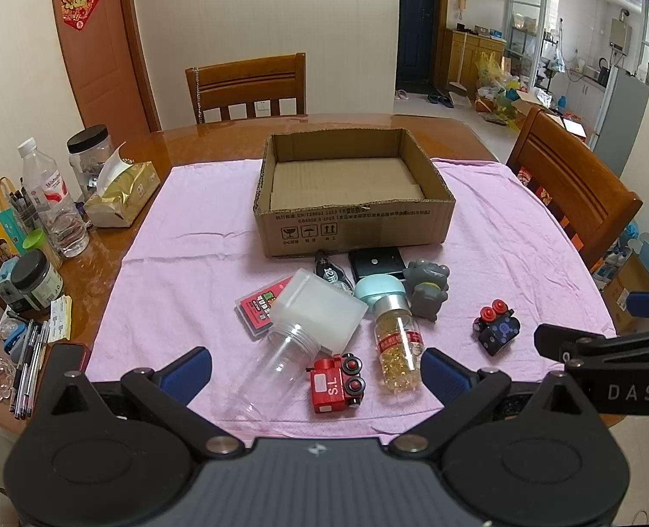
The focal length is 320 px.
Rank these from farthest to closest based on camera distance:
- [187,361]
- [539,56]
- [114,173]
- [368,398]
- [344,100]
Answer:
[539,56] → [344,100] → [114,173] → [368,398] → [187,361]

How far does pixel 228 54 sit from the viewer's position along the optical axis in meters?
1.78

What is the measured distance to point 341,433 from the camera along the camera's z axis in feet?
0.88

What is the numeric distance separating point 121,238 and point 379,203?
1.372 feet

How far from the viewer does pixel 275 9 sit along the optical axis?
5.179 feet

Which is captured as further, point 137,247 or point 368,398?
point 137,247

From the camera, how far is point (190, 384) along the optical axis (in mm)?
114

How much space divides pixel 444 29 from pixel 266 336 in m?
4.16

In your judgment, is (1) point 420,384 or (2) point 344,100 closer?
(1) point 420,384

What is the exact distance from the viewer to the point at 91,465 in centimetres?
4.1

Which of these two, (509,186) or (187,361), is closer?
(187,361)

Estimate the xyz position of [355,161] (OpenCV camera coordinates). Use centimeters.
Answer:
(5.8, -19.1, 57.5)

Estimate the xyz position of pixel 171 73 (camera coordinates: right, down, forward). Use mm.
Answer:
(-1084, -1381, 1817)

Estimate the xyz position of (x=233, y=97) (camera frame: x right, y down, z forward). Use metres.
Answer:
(-0.293, -0.545, 0.914)

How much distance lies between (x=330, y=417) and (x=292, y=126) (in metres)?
0.66

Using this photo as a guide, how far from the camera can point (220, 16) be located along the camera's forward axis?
5.132ft

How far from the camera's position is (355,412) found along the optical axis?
28.1 cm

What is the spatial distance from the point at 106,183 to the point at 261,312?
38.0 cm

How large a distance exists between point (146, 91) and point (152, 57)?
26.2cm

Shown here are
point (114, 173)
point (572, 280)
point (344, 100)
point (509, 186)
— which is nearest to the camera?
point (572, 280)

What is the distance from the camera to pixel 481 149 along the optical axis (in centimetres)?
66.4

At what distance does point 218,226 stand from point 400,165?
341 millimetres

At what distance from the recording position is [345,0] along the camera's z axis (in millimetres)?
1549
